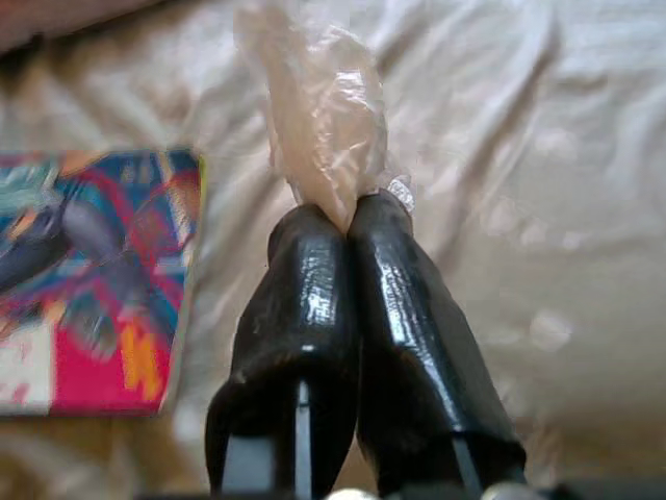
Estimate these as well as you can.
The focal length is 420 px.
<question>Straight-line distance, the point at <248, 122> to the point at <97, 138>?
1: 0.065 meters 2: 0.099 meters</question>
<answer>2: 0.099 meters</answer>
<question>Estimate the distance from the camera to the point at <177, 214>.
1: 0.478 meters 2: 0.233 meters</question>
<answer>2: 0.233 meters</answer>
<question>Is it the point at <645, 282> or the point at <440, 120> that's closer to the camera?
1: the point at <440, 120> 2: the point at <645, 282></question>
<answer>2: the point at <645, 282></answer>
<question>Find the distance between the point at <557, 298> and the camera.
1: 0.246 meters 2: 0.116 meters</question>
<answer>1: 0.246 meters</answer>
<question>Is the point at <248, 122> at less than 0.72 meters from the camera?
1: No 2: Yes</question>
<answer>2: Yes</answer>
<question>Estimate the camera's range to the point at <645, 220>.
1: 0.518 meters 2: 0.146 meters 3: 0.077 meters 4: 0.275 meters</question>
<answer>4: 0.275 meters</answer>
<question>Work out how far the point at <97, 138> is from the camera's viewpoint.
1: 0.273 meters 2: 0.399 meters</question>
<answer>1: 0.273 meters</answer>
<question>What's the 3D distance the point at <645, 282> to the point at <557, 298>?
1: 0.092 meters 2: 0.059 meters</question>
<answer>2: 0.059 meters</answer>
